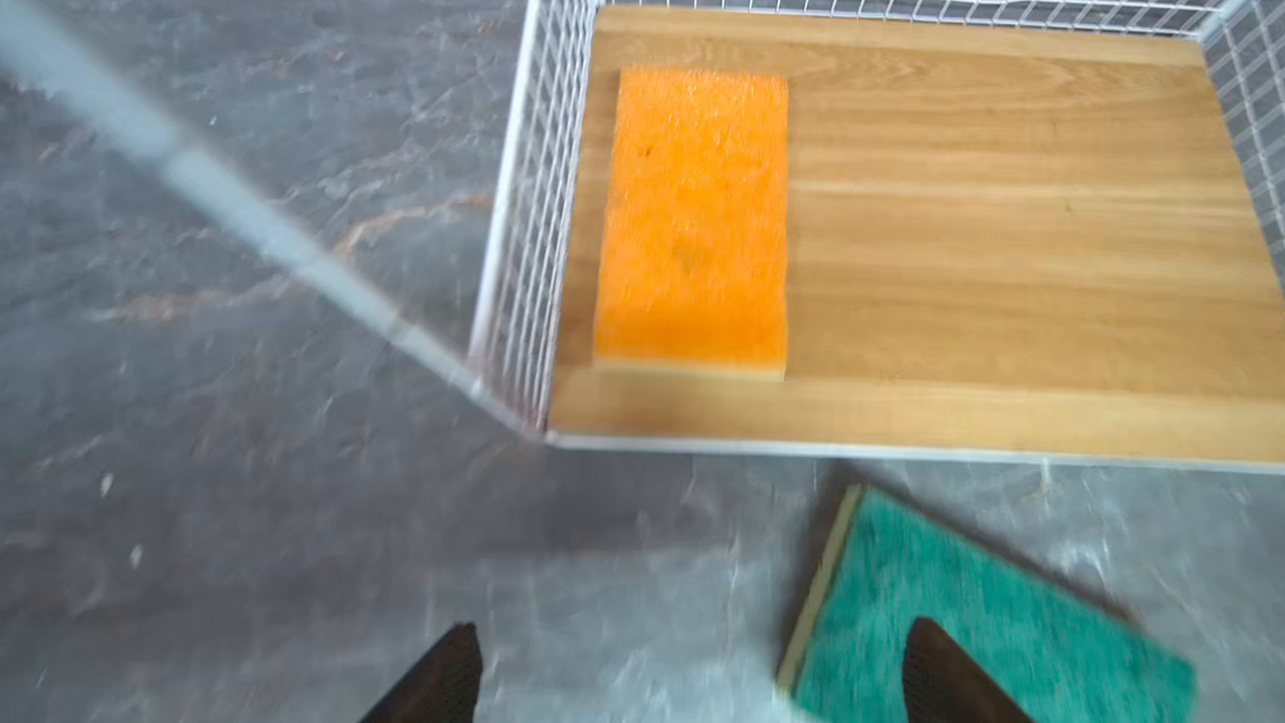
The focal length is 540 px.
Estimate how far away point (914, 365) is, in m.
0.204
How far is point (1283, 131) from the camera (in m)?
0.223
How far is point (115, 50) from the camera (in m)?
0.255
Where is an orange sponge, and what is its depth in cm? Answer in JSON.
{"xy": [692, 219], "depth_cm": 19.7}
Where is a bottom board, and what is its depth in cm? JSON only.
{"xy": [1008, 245], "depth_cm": 22.1}
